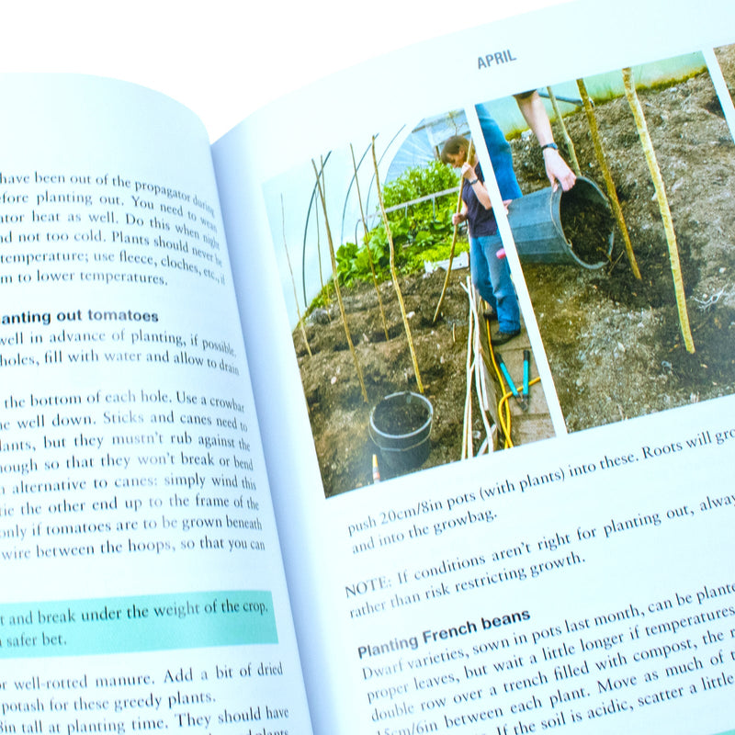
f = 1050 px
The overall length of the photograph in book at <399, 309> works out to 8.8 centimeters.
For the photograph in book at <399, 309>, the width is 5.9 centimeters.
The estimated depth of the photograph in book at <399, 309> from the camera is 27.9 centimeters.
